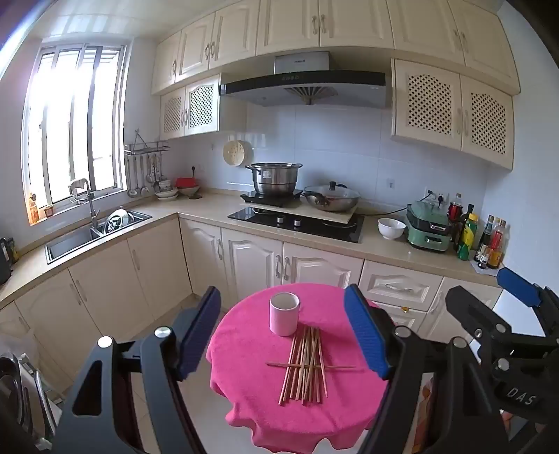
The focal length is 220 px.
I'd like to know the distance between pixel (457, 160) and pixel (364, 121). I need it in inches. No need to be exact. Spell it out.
twenty-seven inches
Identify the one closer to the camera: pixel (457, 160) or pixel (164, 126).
pixel (457, 160)
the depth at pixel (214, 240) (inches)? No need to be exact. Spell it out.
fifty-one inches
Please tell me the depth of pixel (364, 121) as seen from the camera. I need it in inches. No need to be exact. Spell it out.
forty-six inches
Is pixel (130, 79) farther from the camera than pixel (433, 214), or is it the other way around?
pixel (130, 79)
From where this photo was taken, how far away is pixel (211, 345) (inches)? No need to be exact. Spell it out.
twenty-one inches
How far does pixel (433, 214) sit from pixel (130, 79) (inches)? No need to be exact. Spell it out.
ninety-one inches
